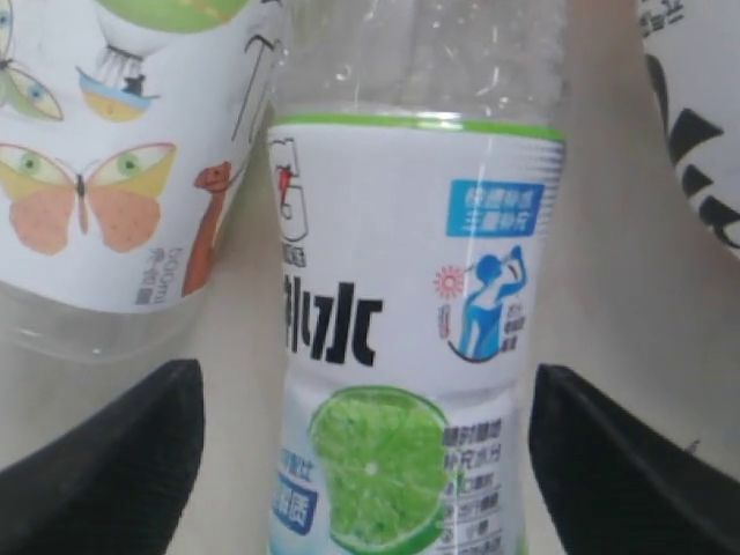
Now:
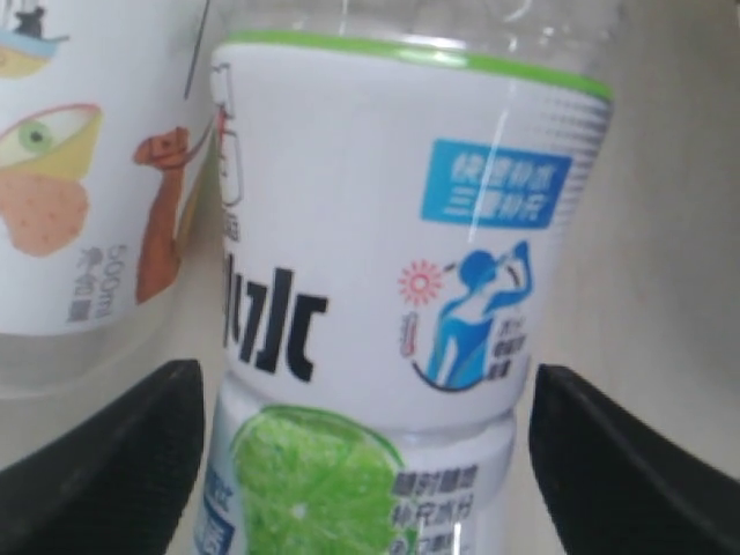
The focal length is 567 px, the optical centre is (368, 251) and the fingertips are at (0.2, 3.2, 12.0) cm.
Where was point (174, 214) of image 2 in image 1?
[214, 228]
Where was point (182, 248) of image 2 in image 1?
[215, 255]
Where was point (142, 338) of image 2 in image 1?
[180, 326]
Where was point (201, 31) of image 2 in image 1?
[247, 94]
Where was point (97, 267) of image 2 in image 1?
[160, 264]
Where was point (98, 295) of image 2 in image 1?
[158, 285]
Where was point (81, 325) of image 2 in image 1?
[143, 308]
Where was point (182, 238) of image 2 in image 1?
[216, 247]
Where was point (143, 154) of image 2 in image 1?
[201, 180]
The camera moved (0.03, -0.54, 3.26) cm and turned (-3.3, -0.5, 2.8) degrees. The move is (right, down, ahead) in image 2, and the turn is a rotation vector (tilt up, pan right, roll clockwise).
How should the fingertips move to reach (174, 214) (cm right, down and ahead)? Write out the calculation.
Match in image 1: (214, 228)
Lens distortion: small
Without the rotation = (214, 228) rotated by (3.3, 0.5, -2.8) degrees = (217, 203)
Parallax in x = 217 − 174 = 43 px
Pixels from centre = 217 − 368 = -151 px
Depth = (focal length × move right − pixels from centre × move ahead) ÷ parallax = (567 × 0.03 − (-151) × 3.26) ÷ 43 = (17.01 − (-492.26)) ÷ 43 = 509.27 ÷ 43 = 11.8 cm
Right of the camera = (x − centre x) × depth ÷ focal length = (174 − 368) × 11.8 ÷ 567 = -4.0 cm
Down from the camera = (y − centre y) × depth ÷ focal length = (214 − 251) × 11.8 ÷ 567 = -0.8 cm
From the fingertips = (right, down, depth) − fingertips = (-4.0, -0.8, 11.8) − (0.2, 3.2, 12.0) = (-4.2, -4.0, -0.2) cm
Between the fingers? no
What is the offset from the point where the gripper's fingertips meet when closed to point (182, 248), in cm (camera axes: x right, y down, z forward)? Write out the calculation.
Match in image 1: (215, 255)
Lens distortion: small
Without the rotation = (215, 255) rotated by (3.3, 0.5, -2.8) degrees = (220, 230)
Parallax in x = 220 − 182 = 38 px
Pixels from centre = 220 − 368 = -148 px
Depth = (focal length × move right − pixels from centre × move ahead) ÷ parallax = (567 × 0.03 − (-148) × 3.26) ÷ 38 = (17.01 − (-482.48)) ÷ 38 = 499.49 ÷ 38 = 13.1 cm
Right of the camera = (x − centre x) × depth ÷ focal length = (182 − 368) × 13.1 ÷ 567 = -4.3 cm
Down from the camera = (y − centre y) × depth ÷ focal length = (248 − 251) × 13.1 ÷ 567 = -0.1 cm
From the fingertips = (right, down, depth) − fingertips = (-4.3, -0.1, 13.1) − (0.2, 3.2, 12.0) = (-4.5, -3.3, 1.1) cm
Between the fingers? no
